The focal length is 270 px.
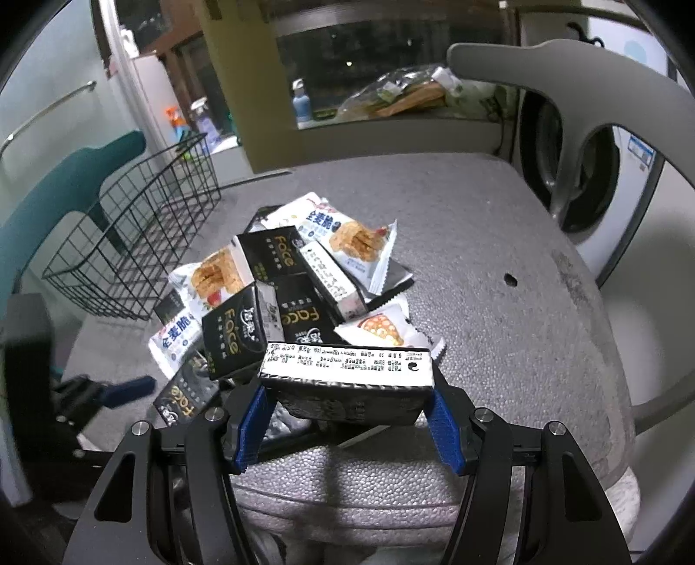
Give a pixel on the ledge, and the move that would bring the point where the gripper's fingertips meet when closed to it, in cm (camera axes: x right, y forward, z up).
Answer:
[405,134], offset (19.9, 64.4, 56.8)

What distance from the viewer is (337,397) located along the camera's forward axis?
9.3 cm

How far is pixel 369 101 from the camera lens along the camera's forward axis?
770 millimetres

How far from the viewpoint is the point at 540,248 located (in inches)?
8.57

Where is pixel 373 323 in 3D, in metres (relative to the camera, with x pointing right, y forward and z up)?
(0.017, 0.169, -0.019)

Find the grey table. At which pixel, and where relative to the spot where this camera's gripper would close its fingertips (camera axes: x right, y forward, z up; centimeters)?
(499,243), offset (15.0, 10.2, 8.6)

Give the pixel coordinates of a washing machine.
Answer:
[608, 183]

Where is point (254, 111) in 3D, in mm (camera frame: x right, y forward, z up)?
(-213, 490, 420)

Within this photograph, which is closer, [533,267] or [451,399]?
[451,399]

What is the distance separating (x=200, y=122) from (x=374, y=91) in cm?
70.8

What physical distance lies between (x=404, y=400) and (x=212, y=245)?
0.306m

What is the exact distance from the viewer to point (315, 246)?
19.7cm

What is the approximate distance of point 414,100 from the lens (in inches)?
28.07

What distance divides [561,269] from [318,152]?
0.866 meters

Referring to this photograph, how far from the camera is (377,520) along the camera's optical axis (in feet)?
0.374

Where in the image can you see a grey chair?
(586,95)

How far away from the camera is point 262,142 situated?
21.76 inches

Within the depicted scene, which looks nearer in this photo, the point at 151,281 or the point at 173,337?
the point at 173,337

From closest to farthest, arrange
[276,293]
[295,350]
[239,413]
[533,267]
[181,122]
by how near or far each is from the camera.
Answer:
1. [239,413]
2. [295,350]
3. [276,293]
4. [533,267]
5. [181,122]

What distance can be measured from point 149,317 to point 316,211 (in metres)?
0.227

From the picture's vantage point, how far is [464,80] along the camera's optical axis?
0.632m
